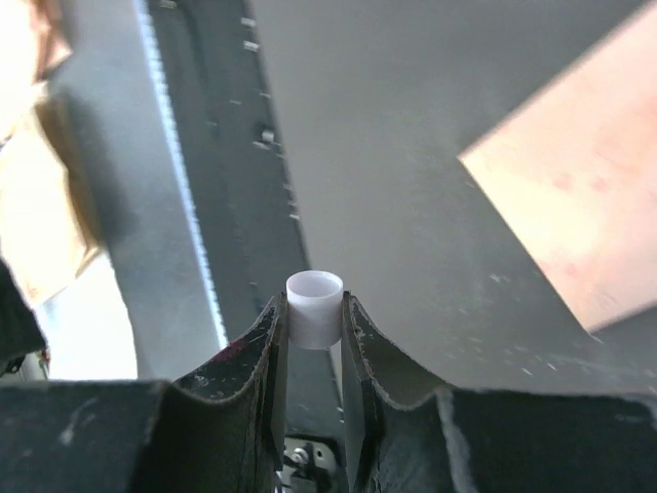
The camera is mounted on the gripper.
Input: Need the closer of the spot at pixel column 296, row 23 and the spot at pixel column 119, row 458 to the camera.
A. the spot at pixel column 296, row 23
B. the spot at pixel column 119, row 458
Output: B
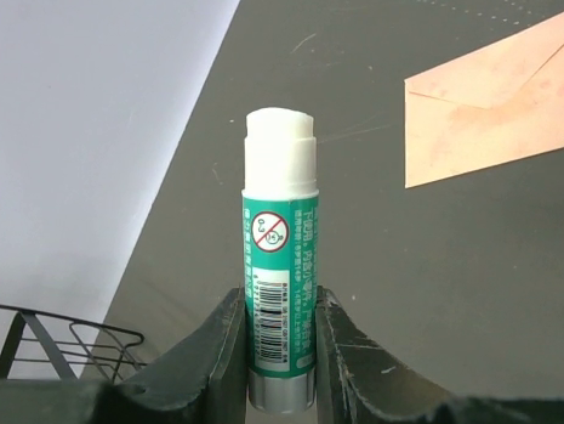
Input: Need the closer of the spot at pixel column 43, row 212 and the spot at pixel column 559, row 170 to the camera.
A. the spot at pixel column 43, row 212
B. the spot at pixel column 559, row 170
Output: B
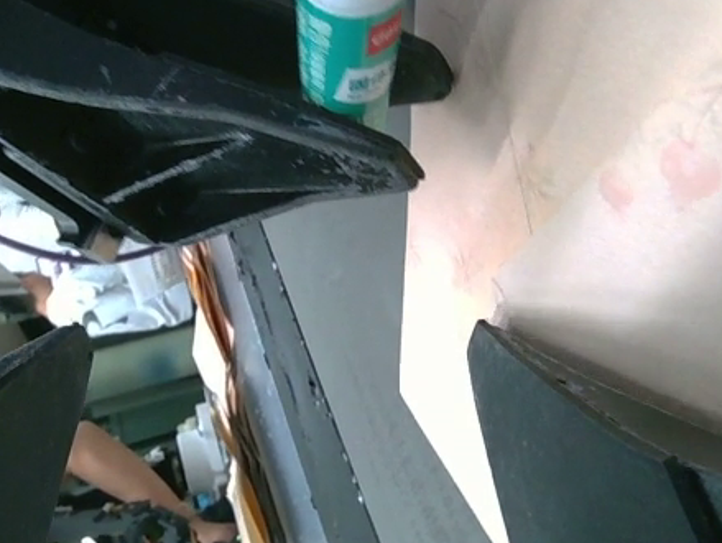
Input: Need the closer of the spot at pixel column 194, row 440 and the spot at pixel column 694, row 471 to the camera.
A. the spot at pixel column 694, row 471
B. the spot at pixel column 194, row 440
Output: A
